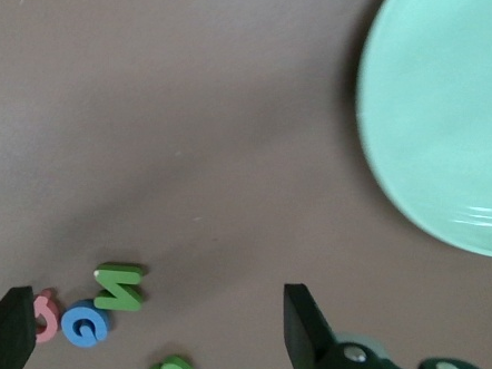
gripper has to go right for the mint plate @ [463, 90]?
Yes.
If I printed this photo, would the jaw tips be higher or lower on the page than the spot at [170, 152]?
Lower.
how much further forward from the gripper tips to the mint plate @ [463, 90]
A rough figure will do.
~9cm.
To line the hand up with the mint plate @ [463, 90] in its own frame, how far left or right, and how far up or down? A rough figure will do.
Right by 17cm; up by 8cm.
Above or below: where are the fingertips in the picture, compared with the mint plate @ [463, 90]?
Below.
